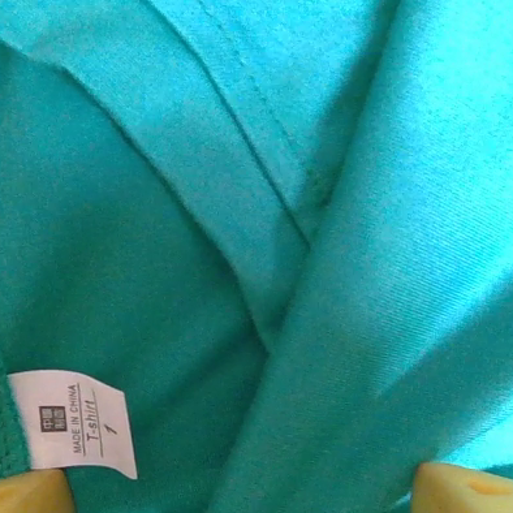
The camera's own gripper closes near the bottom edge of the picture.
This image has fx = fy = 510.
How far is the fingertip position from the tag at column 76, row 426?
Something like 0.032 meters.
